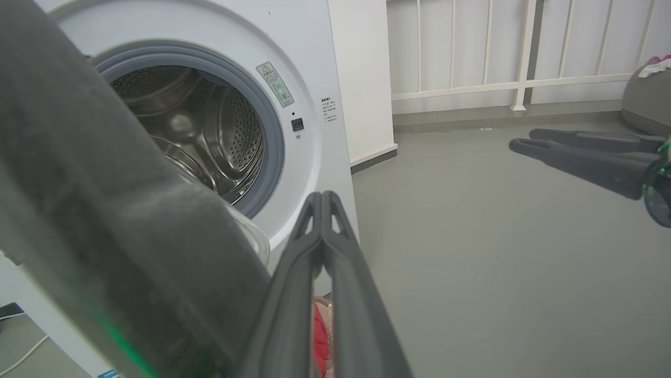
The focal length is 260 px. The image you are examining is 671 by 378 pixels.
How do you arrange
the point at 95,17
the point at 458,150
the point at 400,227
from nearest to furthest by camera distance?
the point at 95,17 → the point at 400,227 → the point at 458,150

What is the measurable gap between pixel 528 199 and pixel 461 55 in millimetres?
1185

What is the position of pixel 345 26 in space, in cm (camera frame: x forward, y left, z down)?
(108.6, -5.3, -66.7)

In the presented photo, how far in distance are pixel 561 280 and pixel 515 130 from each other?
3.710ft

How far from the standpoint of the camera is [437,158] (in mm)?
1366

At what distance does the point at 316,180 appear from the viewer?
55.4 cm

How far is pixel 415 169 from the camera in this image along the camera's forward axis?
1297 millimetres

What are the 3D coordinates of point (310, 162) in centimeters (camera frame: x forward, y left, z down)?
(55.0, 4.8, -4.2)

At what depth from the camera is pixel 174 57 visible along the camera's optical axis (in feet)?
1.227

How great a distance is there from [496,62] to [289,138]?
5.759 ft

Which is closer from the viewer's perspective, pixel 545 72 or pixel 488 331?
pixel 488 331

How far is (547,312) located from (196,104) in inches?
41.46

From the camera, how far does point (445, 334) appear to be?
0.575 m

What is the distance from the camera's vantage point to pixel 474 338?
555 millimetres

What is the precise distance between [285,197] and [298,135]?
0.134 m

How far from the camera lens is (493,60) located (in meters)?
1.637

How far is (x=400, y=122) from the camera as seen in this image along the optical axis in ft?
6.048

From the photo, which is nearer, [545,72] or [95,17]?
[95,17]

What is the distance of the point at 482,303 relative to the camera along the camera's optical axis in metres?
0.628

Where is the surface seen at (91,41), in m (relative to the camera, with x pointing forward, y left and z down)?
(0.327, 0.325, -0.190)

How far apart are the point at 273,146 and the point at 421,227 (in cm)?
63.5

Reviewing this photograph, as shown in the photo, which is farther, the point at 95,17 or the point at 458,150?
the point at 458,150

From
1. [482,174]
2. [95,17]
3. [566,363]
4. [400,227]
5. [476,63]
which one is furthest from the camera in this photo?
[476,63]
